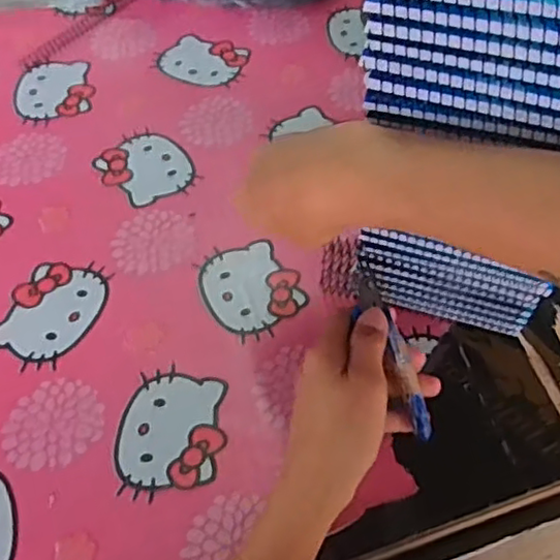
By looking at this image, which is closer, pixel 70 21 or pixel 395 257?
pixel 395 257

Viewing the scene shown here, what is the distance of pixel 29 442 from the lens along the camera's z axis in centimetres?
48.0

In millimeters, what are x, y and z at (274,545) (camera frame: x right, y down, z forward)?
(-2, 144, 372)

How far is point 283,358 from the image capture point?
0.502 meters

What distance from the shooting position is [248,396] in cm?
49.0

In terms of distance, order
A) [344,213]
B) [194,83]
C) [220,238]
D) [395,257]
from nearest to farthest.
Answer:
1. [344,213]
2. [395,257]
3. [220,238]
4. [194,83]

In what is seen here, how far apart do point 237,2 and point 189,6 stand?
0.054 metres

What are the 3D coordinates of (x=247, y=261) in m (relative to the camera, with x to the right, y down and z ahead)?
(-0.025, -0.016, 0.547)

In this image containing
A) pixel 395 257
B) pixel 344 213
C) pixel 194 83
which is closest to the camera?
pixel 344 213

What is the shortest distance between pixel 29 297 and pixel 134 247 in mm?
88

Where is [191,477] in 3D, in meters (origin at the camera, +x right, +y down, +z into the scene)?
(-0.058, 0.132, 0.461)

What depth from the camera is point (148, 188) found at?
23.33 inches

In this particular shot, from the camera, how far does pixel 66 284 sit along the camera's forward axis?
545 mm

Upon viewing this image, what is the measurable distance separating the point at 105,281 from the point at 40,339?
6.4 cm

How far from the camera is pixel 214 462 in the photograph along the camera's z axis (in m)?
0.466

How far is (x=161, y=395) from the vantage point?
493mm

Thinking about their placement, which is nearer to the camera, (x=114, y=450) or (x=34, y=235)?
(x=114, y=450)

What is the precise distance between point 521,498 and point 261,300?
23.7cm

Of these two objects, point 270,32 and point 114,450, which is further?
point 270,32

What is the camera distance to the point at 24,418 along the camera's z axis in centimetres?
48.9

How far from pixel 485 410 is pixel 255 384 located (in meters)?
0.168

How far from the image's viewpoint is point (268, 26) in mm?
700

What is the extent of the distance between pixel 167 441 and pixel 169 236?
17.5cm
